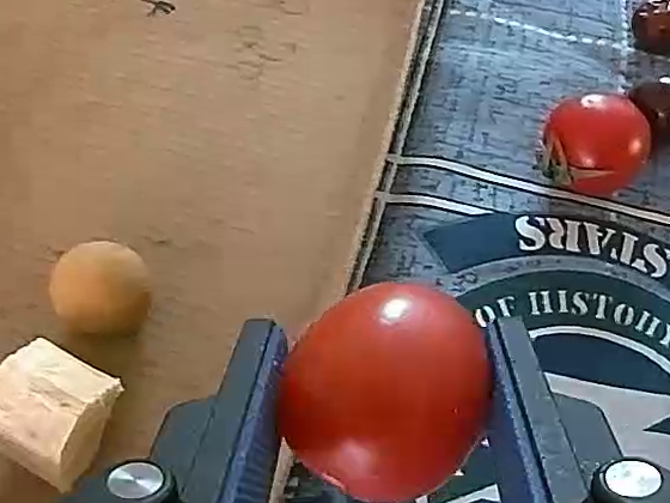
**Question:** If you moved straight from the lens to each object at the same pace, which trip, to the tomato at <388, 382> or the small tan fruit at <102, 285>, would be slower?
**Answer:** The small tan fruit.

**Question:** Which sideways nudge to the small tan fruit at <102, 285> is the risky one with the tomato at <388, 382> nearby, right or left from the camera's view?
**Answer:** Right.

